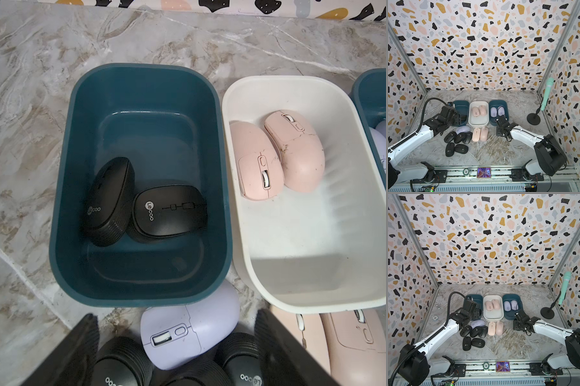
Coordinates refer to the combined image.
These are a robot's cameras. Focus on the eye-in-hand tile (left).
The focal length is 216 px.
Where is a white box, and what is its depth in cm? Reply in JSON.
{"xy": [368, 267], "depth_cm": 23.2}
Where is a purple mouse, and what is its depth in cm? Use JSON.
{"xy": [205, 317], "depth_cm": 20.8}
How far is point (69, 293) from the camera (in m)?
0.177
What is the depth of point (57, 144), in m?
0.287
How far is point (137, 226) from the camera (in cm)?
23.4
